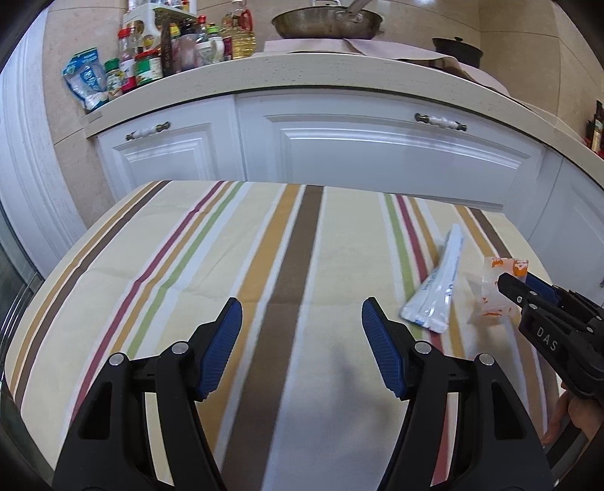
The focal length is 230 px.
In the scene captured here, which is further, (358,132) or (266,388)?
(358,132)

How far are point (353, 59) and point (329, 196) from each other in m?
0.242

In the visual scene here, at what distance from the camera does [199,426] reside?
4.2cm

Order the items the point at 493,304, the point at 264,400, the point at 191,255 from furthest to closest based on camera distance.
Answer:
the point at 191,255
the point at 493,304
the point at 264,400

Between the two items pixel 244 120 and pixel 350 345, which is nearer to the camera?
pixel 350 345

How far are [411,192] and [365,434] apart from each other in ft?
1.551

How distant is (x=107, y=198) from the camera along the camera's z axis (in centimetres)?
46.5

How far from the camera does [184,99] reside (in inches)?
13.05

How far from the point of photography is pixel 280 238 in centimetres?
27.2

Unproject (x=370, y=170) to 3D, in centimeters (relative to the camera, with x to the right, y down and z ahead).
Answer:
(13.7, -15.0, 44.3)

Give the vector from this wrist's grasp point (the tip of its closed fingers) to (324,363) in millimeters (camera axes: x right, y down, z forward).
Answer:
(16, 56, 30)

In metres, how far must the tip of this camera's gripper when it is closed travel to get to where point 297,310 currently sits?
0.072

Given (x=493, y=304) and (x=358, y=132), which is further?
(x=358, y=132)

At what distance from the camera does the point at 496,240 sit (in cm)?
26.0

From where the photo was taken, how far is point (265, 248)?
25.9 centimetres

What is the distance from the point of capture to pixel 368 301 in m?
0.109

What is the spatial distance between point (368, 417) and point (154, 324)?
200 mm

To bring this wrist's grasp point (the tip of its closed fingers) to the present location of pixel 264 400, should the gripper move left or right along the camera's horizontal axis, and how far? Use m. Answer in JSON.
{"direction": "left", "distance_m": 0.028}

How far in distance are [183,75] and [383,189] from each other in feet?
1.525

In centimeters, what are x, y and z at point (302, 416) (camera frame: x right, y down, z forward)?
(0.0, 11.9, 12.9)

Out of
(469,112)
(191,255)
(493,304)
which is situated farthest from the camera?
(469,112)

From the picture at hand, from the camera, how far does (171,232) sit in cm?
28.7

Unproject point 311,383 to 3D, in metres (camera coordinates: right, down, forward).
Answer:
(0.006, 0.102, 0.148)

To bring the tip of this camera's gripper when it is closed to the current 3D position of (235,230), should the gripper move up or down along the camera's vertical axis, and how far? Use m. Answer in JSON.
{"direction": "up", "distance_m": 0.051}

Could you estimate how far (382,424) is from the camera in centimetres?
11.9

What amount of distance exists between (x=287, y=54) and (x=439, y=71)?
0.883 feet

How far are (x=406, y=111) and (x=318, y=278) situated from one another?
0.353 metres
